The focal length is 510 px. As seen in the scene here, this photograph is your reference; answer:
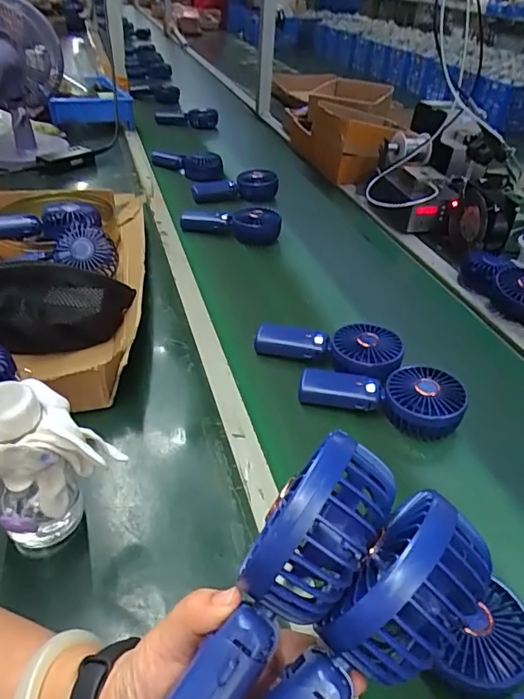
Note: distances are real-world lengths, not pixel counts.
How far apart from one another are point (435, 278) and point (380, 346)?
0.900ft

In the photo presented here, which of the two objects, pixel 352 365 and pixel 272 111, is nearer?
pixel 352 365

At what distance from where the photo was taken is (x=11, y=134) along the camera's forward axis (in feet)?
3.393

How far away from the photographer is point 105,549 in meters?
0.433

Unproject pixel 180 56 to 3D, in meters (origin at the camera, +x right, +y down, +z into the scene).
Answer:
(-0.303, -1.092, 1.888)

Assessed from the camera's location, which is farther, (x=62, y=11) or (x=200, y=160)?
(x=62, y=11)

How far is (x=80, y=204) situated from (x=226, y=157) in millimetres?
534

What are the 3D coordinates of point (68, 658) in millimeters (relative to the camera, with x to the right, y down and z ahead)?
(-107, 171, 280)

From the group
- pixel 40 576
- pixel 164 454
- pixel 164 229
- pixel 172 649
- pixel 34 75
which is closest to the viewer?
pixel 172 649

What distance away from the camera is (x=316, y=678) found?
21.9 centimetres

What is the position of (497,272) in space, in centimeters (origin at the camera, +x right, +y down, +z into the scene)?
(35.8, -11.8, 77.2)

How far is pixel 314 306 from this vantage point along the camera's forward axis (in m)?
0.878

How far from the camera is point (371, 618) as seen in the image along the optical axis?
0.688 feet

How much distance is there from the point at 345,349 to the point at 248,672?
44.8 cm

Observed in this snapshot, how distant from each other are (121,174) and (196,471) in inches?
30.35

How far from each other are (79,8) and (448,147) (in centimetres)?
174.7

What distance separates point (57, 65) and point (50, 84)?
0.060m

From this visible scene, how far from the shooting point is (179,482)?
47.2 centimetres

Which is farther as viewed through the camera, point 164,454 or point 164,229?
point 164,229

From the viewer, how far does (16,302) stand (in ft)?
1.907

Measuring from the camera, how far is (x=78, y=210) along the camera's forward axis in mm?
749

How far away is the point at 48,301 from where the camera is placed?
60.1 cm

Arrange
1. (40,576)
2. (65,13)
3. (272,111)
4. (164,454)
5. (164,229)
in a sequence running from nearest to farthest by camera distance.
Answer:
(40,576), (164,454), (164,229), (272,111), (65,13)
